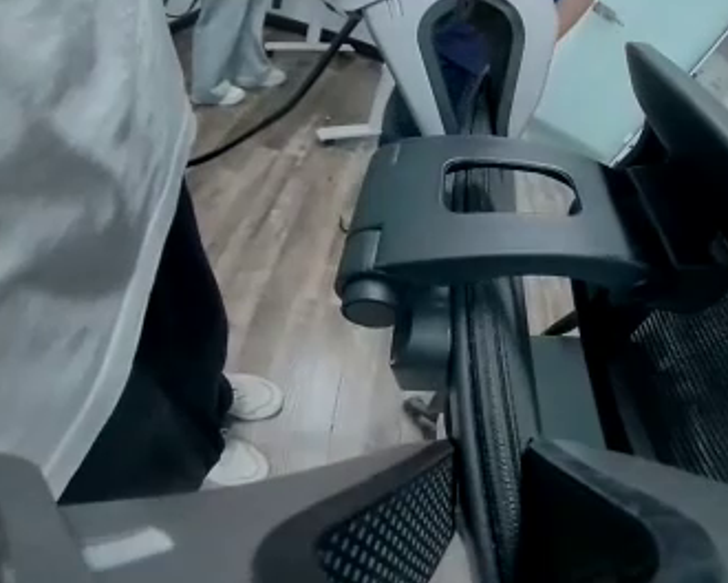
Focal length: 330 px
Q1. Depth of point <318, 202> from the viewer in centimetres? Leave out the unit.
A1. 157.4

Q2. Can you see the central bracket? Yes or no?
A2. yes

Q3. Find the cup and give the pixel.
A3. not in this picture

